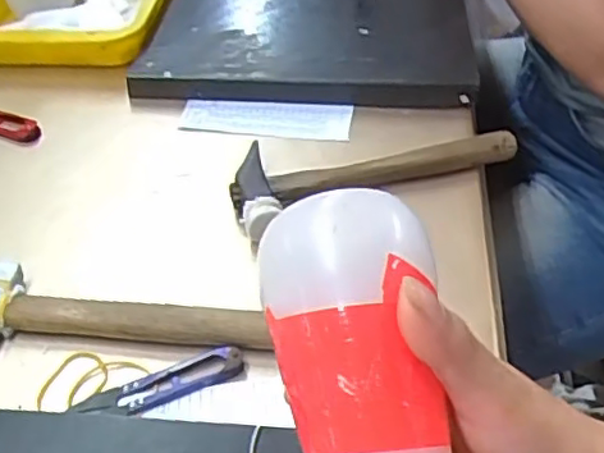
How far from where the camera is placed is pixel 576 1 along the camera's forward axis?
53.9 centimetres

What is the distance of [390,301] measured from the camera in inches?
9.88

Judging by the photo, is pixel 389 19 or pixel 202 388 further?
pixel 389 19

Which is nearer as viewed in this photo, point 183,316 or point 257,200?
point 183,316

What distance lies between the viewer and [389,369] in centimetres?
24.3

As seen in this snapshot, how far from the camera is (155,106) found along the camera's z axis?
24.99 inches

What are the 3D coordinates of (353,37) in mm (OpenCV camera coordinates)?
(46, -170, 666)

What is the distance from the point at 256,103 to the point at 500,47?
39.7 centimetres

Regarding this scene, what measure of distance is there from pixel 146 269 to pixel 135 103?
0.19 meters

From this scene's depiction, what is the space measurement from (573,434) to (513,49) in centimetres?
69.9

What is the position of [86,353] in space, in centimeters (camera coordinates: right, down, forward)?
(-12.9, 7.6, 43.6)

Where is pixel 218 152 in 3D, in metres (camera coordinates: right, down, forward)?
(-0.067, -0.059, 0.588)

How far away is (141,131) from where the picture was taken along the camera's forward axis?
61.5 centimetres

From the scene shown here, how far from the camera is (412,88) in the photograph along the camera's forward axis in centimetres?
61.3

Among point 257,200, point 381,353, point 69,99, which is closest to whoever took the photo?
point 381,353

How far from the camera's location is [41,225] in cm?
52.6

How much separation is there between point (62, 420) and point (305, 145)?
0.30 metres

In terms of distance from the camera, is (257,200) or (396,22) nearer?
(257,200)

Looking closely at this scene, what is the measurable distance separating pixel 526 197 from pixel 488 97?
0.14 m

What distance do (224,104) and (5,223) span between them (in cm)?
20.7

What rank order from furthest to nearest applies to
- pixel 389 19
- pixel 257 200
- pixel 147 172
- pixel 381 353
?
pixel 389 19 > pixel 147 172 > pixel 257 200 > pixel 381 353

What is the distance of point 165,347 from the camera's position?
1.420ft

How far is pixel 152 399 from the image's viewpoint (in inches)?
16.14
